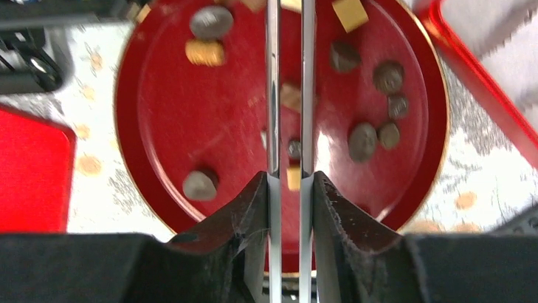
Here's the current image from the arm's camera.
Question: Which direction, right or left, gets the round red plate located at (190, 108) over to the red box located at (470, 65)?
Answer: right

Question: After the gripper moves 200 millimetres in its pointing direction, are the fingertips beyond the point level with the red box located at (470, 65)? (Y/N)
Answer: Y

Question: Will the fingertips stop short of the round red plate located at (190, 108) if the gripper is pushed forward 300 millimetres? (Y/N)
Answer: N

